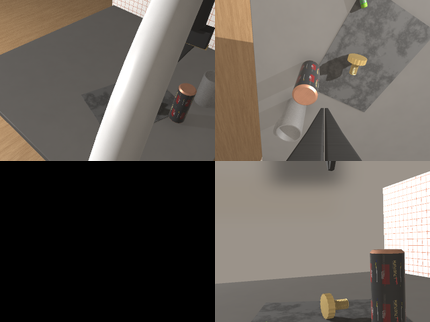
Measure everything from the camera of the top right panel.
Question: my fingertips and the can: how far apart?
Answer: 5.8 inches

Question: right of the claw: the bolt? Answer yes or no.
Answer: yes

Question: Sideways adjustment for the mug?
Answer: 3.5 inches to the left

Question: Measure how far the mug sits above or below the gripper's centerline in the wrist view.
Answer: 7.2 inches down

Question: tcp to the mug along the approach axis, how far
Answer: 6.6 inches

